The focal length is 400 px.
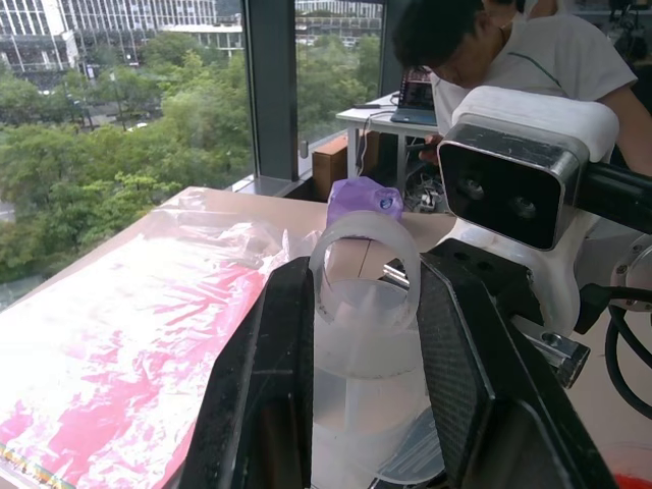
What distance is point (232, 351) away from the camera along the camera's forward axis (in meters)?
0.07

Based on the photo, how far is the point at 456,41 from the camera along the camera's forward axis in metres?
0.83

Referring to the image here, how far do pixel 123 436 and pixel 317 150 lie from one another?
3.866 feet

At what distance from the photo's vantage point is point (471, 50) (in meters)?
0.84

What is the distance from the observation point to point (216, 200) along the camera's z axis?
29.46 inches

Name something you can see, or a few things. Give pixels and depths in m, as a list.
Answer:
- person [509,50]: 0.855 m

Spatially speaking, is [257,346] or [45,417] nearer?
[257,346]

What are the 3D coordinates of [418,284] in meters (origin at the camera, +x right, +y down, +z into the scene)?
(0.025, 0.010, 0.115)

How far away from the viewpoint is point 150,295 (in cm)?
43.7

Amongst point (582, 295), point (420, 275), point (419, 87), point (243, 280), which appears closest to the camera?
point (420, 275)

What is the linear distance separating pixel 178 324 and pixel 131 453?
0.14m

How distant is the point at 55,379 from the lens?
33.2 cm

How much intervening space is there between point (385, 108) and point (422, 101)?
118mm

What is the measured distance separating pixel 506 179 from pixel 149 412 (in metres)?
0.31

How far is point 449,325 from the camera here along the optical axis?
0.07 metres

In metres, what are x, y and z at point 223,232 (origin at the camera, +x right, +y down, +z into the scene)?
(-0.140, -0.021, 0.547)

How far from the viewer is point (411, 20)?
83.4 centimetres

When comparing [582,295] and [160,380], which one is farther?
[160,380]
